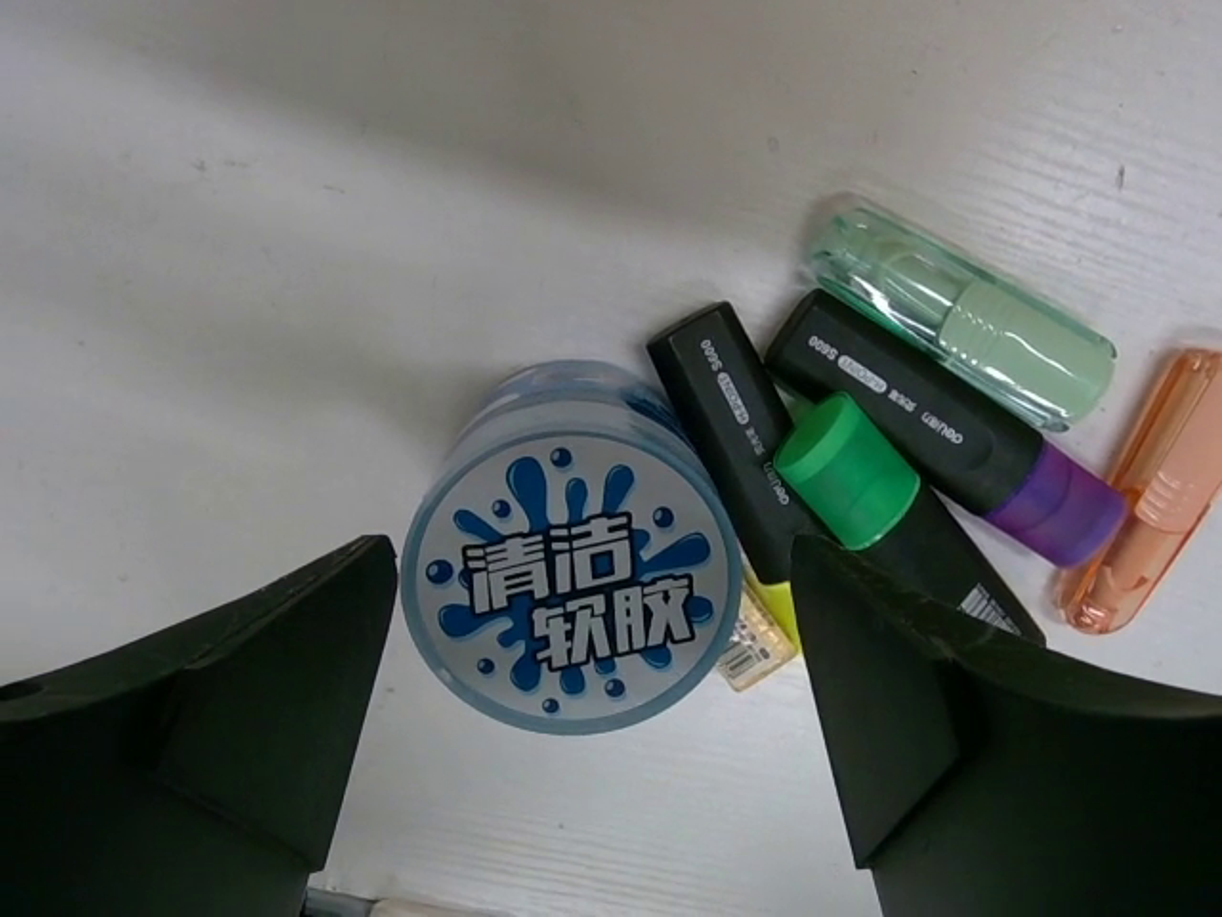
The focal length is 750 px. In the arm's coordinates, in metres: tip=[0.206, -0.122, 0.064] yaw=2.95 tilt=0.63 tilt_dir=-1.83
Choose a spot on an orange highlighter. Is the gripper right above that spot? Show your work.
Orange highlighter: at (1169, 469)
Spot straight below the gripper: (587, 550)
Offset right in the picture ~ 0.157 m
Offset up in the picture ~ 0.002 m
Picture right, in the arm's axes = (cos(yaw), sin(yaw)) = (cos(2.95), sin(2.95)) = (-0.982, 0.190)
Picture up, in the arm's axes = (-sin(yaw), cos(yaw)) = (-0.190, -0.982)
Move = offset right * picture right + offset up * picture up = 0.157 * (-0.982, 0.190) + 0.002 * (-0.190, -0.982) = (-0.155, 0.028) m
Target = tip + move = (0.206, -0.122) + (-0.155, 0.028) = (0.051, -0.094) m
Length of the move = sqrt((-0.155)**2 + 0.028**2) = 0.158 m
Lined up (within 0.02 m)? 0.158 >= 0.02, so no
